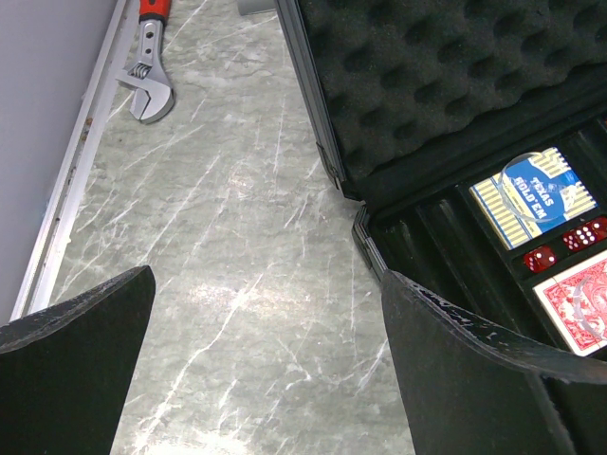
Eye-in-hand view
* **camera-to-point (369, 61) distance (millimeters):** 300
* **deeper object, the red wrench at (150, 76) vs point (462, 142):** red wrench at (150, 76)
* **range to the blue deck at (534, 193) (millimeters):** 371
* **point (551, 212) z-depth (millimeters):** 366
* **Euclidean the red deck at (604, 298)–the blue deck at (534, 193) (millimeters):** 102
